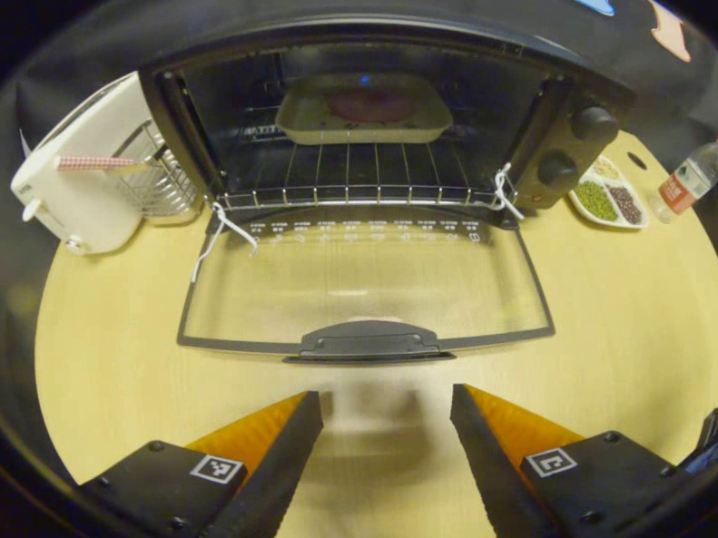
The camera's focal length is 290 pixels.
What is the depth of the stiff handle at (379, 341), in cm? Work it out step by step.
True size ≈ 9.6 cm
Edge pixels: (301, 341), (438, 341)
Size in the image = 438 - 301 = 137 px
Distance from the camera = focal length * true size / size in the image = 290 * 9.6 / 137 = 20.3 cm
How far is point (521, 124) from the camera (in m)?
0.179
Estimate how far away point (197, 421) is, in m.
0.171
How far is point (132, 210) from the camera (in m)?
0.233
